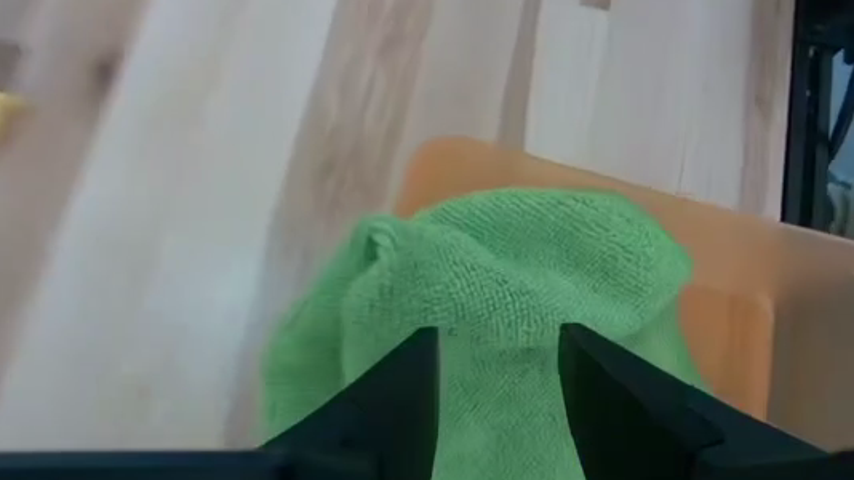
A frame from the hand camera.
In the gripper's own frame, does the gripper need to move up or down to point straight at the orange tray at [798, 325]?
You'd move down.

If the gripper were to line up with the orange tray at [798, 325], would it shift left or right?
Pretty sure it's right.

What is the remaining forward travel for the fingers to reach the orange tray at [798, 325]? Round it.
It's 4 inches.

